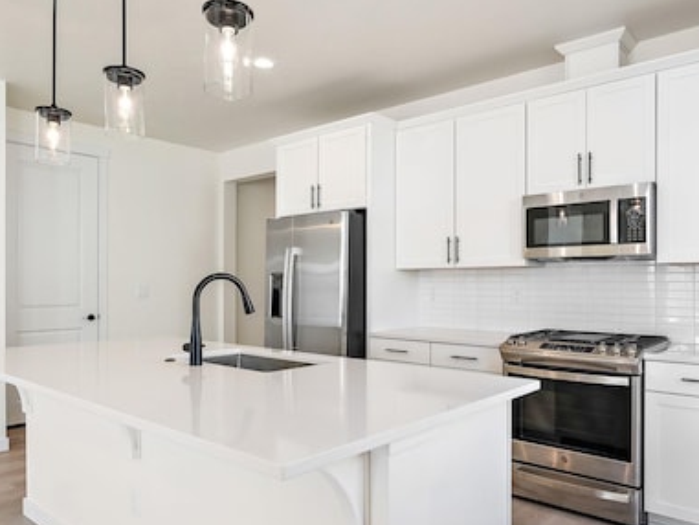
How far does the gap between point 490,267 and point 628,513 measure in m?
1.60

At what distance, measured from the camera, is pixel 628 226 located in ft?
9.65

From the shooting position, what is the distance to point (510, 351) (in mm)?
3118

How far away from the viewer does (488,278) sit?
3977mm

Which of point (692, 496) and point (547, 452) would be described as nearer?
point (692, 496)

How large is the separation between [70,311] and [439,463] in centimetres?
441

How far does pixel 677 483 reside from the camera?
101 inches

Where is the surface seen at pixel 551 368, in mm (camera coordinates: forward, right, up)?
(2957, 1070, -560)

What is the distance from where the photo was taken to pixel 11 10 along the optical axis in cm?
312

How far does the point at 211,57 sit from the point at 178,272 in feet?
13.6

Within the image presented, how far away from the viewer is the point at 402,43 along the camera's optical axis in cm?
341

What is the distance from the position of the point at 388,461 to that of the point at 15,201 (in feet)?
14.8

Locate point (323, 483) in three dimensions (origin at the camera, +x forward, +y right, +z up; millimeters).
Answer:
(1506, -67, -592)

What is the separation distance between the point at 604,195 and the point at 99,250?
168 inches

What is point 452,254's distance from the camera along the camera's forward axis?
12.5 ft

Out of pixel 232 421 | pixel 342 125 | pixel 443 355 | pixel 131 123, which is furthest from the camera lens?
pixel 342 125

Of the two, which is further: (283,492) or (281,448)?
(283,492)

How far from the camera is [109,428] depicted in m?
2.34

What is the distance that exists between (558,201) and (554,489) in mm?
1582

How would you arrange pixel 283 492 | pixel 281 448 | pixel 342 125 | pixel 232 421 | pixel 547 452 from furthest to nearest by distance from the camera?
pixel 342 125
pixel 547 452
pixel 283 492
pixel 232 421
pixel 281 448

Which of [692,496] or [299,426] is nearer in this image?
[299,426]

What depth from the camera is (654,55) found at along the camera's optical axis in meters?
3.26

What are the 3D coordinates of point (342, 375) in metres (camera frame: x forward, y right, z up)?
(2.00, -0.02, -0.40)
